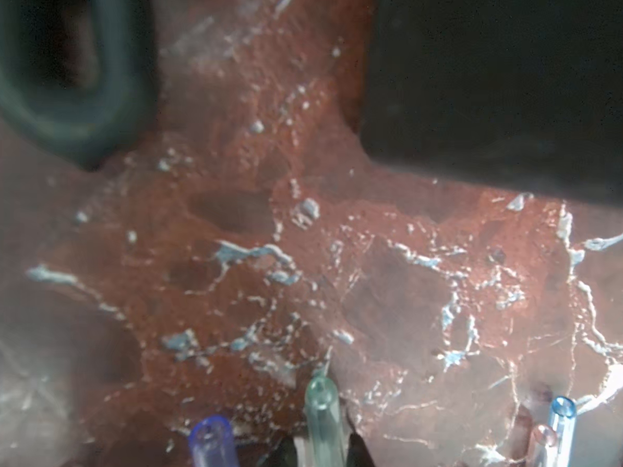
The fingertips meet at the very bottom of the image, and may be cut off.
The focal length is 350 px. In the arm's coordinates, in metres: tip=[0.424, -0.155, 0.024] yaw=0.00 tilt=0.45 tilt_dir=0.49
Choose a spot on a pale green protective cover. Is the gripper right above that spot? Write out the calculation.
Pale green protective cover: at (324, 459)
Where the gripper would land: (319, 446)
Gap right in the image ≈ 0.002 m
Gap up in the image ≈ -0.005 m
Image right, in the arm's axes = (cos(yaw), sin(yaw)) = (cos(0.00), sin(0.00)) = (1.000, 0.000)
Image up, in the arm's axes = (-sin(yaw), cos(yaw)) = (0.000, 1.000)
Move = gap right × image right + gap up × image up = 0.002 × (1.000, 0.000) + (-0.005) × (0.000, 1.000) = (0.002, -0.005) m
Target = tip + move = (0.424, -0.155) + (0.002, -0.005) = (0.426, -0.160) m
Distance to move = √(0.002² + (-0.005)²) = 0.005 m
Lined up (within 0.02 m)? 0.005 < 0.02, so yes
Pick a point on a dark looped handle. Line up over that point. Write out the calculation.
Dark looped handle: at (59, 48)
Where the gripper would land: (319, 446)
Gap right in the image ≈ -0.045 m
Gap up in the image ≈ 0.089 m
Image right, in the arm's axes = (cos(yaw), sin(yaw)) = (cos(0.00), sin(0.00)) = (1.000, 0.000)
Image up, in the arm's axes = (-sin(yaw), cos(yaw)) = (0.000, 1.000)
Move = gap right × image right + gap up × image up = -0.045 × (1.000, 0.000) + 0.089 × (0.000, 1.000) = (-0.045, 0.089) m
Target = tip + move = (0.424, -0.155) + (-0.045, 0.089) = (0.379, -0.066) m
Distance to move = √((-0.045)² + 0.089²) = 0.100 m
Lined up before moving (within 0.02 m)? 0.100 ≥ 0.02, so no
